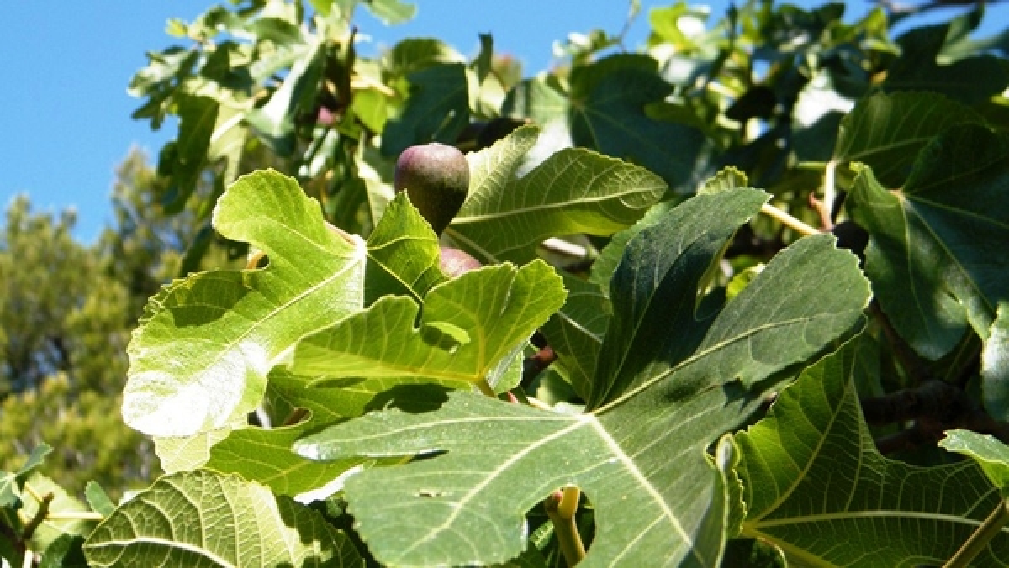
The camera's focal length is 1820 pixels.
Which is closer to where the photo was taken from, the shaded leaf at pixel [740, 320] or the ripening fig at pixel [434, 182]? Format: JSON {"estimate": "shaded leaf"}
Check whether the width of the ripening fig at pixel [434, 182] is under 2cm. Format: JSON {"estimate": false}
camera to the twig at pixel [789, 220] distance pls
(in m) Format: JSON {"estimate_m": 1.132}
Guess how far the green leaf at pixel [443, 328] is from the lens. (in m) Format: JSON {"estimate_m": 0.800}
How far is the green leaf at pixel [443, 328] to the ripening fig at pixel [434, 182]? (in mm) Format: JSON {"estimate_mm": 191}
